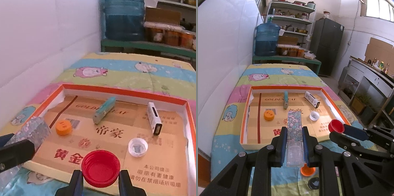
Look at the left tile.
Operator: Which is the more distant of the red bottle cap at [101, 168] and the point at [135, 72]?
Robot: point at [135, 72]
Operator: Which is farther from the spot the photo was taken from, the point at [129, 47] or the point at [127, 138]?
Robot: point at [129, 47]
Operator: Looking at this photo, what's the depth of the point at [104, 111]? Measure in mm. A rough figure will do.
Robot: 304
Operator: Determine the distance from the red bottle cap at [101, 168] to the point at [129, 47]. Measure in mm. A rough figure will do.
Robot: 1010
